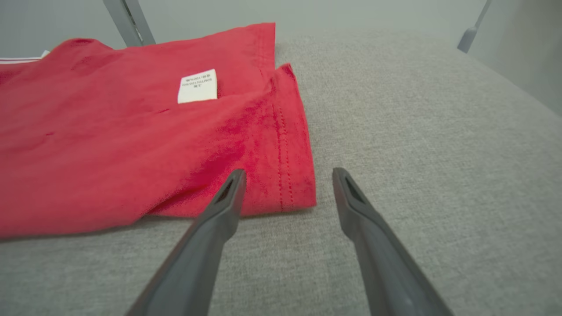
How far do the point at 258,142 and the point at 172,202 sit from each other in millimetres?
56

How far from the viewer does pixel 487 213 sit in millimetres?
114

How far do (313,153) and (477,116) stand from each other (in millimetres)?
141

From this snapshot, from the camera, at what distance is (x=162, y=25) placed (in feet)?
1.791

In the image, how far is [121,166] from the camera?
0.119 metres

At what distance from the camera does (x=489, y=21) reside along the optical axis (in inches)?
24.76

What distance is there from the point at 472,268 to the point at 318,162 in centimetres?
9.1

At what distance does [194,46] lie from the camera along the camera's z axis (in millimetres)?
231

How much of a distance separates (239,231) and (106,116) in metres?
0.142

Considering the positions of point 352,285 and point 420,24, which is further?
point 420,24

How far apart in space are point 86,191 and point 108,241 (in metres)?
0.028

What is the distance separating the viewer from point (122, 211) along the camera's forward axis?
0.106 metres

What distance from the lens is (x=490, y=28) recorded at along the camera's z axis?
0.645m

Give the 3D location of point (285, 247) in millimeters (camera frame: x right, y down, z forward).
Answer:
(3, 44, 105)

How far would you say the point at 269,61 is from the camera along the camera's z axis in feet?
0.669

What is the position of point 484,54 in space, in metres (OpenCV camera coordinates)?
(0.700, -0.356, 0.710)

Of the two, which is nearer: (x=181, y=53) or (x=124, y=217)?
(x=124, y=217)

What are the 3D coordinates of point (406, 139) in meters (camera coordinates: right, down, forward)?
(0.088, -0.012, 0.149)

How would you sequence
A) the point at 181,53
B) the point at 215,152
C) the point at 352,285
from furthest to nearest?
1. the point at 181,53
2. the point at 215,152
3. the point at 352,285

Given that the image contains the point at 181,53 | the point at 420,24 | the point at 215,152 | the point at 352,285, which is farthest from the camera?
the point at 420,24

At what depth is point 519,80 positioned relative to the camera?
74.0 cm

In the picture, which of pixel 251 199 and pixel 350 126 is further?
pixel 350 126

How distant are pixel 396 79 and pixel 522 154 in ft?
0.362
